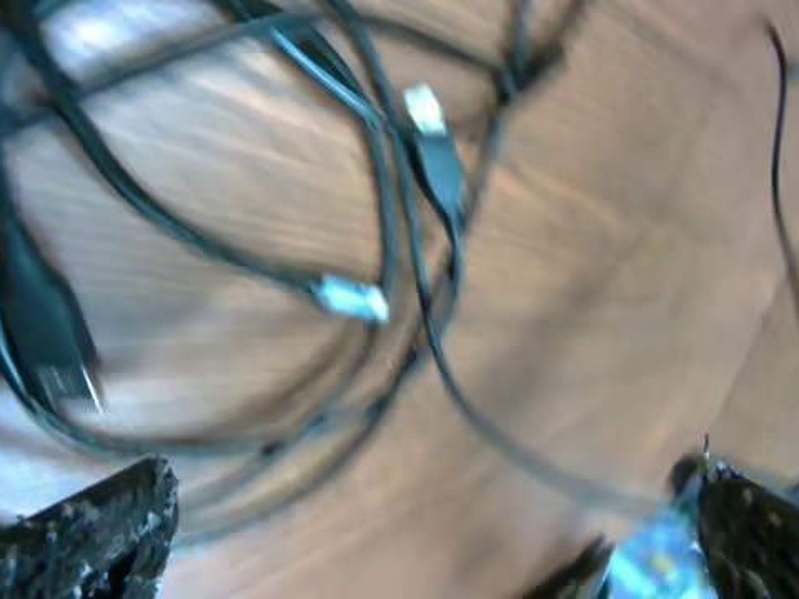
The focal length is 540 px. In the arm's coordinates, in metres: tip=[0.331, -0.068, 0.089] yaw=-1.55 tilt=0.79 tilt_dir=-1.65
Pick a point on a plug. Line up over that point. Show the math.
Plug: at (45, 326)
Going straight down, the gripper lands at: (194, 291)
Offset right in the image ≈ -0.037 m
Offset up in the image ≈ 0.005 m (measured in the arm's xy plane; from this camera angle, the point appears below the landing spot)
Image right, in the arm's axes = (cos(yaw), sin(yaw)) = (cos(-1.55), sin(-1.55)) = (0.021, -1.000)
Image up, in the arm's axes = (-sin(yaw), cos(yaw)) = (1.000, 0.021)
Move = offset right × image right + offset up × image up = -0.037 × (0.021, -1.000) + 0.005 × (1.000, 0.021) = (0.004, 0.037) m
New position = tip + move = (0.331, -0.068) + (0.004, 0.037) = (0.335, -0.031) m
Length of the move = √(0.004² + 0.037²) = 0.037 m
Already lined up (within 0.02 m)? 0.037 ≥ 0.02, so no
